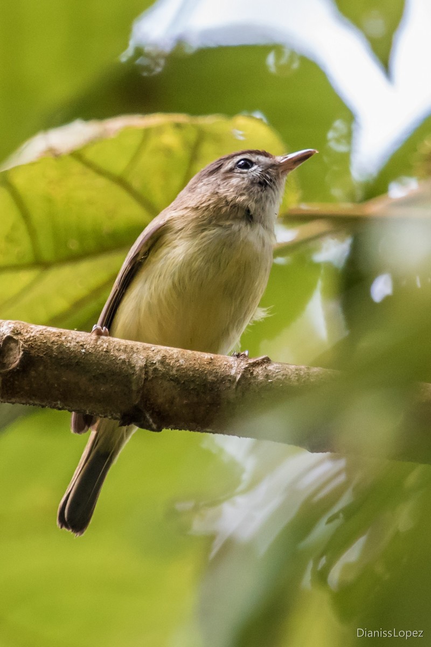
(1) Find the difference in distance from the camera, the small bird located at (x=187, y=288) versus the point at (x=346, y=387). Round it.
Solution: 13 centimeters
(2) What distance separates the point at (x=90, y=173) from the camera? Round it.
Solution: 25 centimeters
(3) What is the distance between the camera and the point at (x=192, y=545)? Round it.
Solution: 20 centimeters
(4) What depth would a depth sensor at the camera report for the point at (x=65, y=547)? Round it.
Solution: 24 centimeters
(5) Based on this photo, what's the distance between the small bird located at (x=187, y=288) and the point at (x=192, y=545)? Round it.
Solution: 8 centimeters
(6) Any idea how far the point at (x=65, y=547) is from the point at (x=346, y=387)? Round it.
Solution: 12 centimeters
